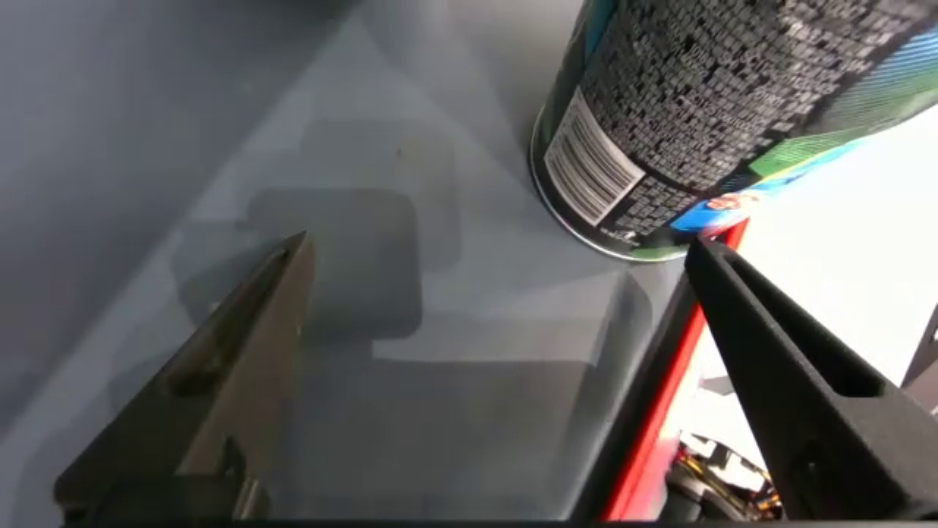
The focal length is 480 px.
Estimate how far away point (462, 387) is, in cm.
13.0
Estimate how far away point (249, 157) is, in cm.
14.7
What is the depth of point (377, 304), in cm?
13.6
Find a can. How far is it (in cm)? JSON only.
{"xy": [718, 94], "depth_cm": 8.1}
